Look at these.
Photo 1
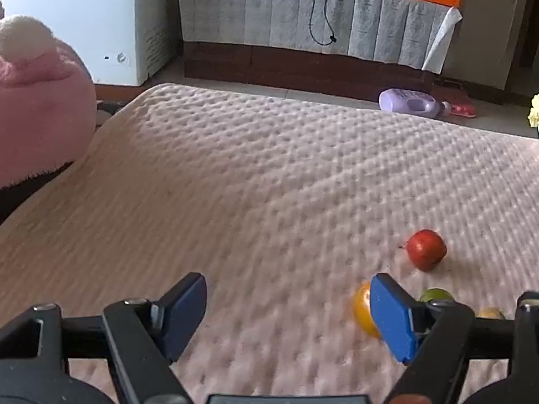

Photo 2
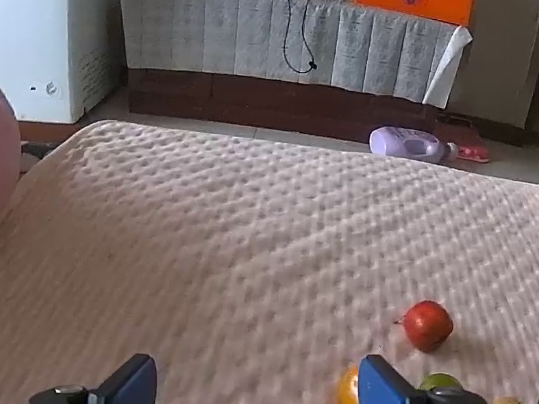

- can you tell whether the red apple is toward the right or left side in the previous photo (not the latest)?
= right
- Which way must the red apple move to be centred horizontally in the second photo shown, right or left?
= left
